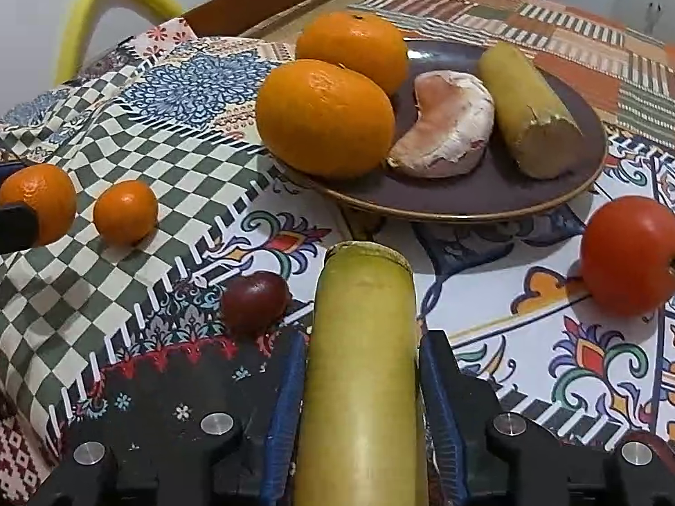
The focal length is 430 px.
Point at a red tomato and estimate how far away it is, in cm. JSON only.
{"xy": [631, 255], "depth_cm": 13.8}
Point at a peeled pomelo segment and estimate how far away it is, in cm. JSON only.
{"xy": [449, 127], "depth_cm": 19.8}
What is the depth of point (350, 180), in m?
0.191
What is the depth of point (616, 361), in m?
0.145
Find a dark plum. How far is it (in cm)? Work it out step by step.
Position in the image: (254, 302)
Opposite edges: (221, 313), (290, 295)
Size in pixels = √((290 − 221)² + (313 − 295)²) = 71 px
Physical size ≈ 2.7 cm
Depth = focal length × physical size ÷ size in pixels = 430 × 2.7 ÷ 71 = 16.4 cm
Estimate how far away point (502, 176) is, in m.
0.204
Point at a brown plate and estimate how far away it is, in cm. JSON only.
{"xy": [572, 176], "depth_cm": 18.9}
